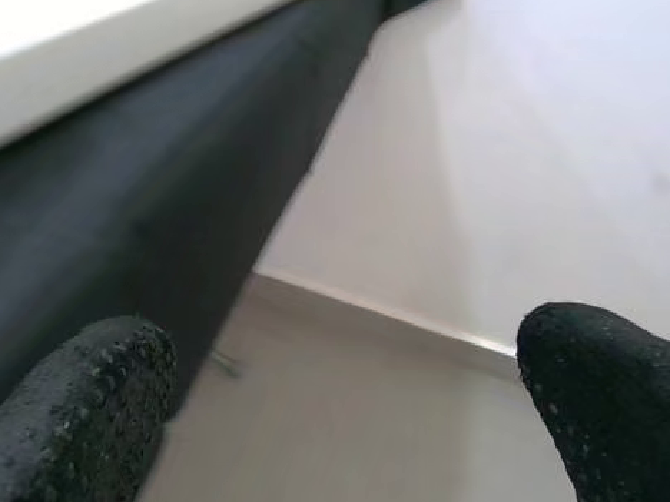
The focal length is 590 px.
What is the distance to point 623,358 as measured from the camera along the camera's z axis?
78 mm

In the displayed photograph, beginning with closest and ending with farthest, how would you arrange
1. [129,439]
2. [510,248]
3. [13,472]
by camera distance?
[13,472] → [129,439] → [510,248]

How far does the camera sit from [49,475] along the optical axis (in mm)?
58

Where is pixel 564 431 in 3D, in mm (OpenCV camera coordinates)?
(34, 27, 87)

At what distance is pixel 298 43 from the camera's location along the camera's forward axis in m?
0.385

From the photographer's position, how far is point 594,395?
0.264 feet

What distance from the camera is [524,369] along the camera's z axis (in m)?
0.100

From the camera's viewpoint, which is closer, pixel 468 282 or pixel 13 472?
pixel 13 472

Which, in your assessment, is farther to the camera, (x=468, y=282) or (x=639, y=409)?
(x=468, y=282)

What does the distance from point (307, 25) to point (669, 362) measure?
37.6cm

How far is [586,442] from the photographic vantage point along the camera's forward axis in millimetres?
82

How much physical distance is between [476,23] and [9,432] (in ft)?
2.451

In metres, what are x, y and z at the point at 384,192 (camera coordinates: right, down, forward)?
(0.073, -0.085, 0.876)

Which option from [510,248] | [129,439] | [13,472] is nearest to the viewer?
[13,472]

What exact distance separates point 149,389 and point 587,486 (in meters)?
0.065

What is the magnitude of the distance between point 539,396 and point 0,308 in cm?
17.4

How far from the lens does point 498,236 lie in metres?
0.861

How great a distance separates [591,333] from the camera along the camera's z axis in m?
0.085

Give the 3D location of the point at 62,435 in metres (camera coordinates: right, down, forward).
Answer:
(-0.030, 0.020, 0.062)

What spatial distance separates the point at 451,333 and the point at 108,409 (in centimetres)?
92.9

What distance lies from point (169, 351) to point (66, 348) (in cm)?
2.2

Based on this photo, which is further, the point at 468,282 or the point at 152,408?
the point at 468,282

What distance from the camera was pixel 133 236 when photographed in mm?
225
